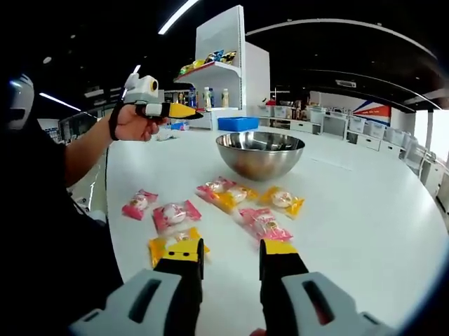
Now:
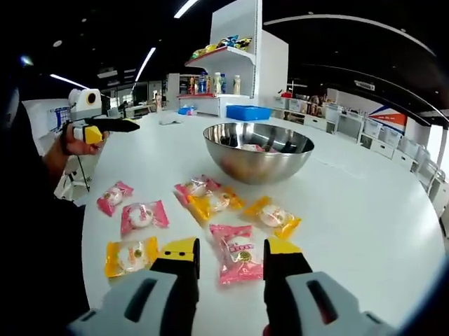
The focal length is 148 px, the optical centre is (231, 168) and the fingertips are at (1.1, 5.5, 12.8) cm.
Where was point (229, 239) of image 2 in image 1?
[256, 216]
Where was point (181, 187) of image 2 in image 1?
[203, 188]
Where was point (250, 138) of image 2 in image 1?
[251, 144]
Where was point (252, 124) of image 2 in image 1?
[252, 133]
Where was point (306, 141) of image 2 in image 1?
[298, 141]
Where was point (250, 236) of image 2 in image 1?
[270, 213]
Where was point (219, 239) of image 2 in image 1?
[249, 217]
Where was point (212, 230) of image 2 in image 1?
[242, 213]
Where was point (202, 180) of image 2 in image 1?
[220, 180]
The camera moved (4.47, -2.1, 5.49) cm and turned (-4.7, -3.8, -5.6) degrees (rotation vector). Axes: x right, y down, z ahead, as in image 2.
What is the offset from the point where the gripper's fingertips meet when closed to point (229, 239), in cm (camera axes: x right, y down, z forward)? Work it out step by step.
In image 1: (256, 216)
Lens distortion: too large to triangulate
Depth by eye ≈ 14.6 cm
Right of the camera ≈ -0.1 cm
Down from the camera ≈ 7.6 cm
From the fingertips = (right, down, depth) - fingertips = (-0.1, 7.6, 14.6) - (1.1, 5.5, 12.8) = (-1.2, 2.1, 1.8) cm
Is that point where the fingertips would close? no
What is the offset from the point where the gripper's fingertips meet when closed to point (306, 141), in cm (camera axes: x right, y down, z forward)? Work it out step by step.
In image 1: (298, 141)
Lens distortion: small
With the camera's turn undone = (298, 141) rotated by (4.7, 3.8, 5.6) degrees = (315, 135)
Disparity in x = 315 - 306 = 9 px, too small to triangulate
Depth by eye ≈ 25.6 cm
Right of the camera ≈ 14.6 cm
Down from the camera ≈ -5.3 cm
From the fingertips = (right, down, depth) - fingertips = (14.6, -5.3, 25.6) - (1.1, 5.5, 12.8) = (13.5, -10.8, 12.8) cm
Is that point where the fingertips would close? no
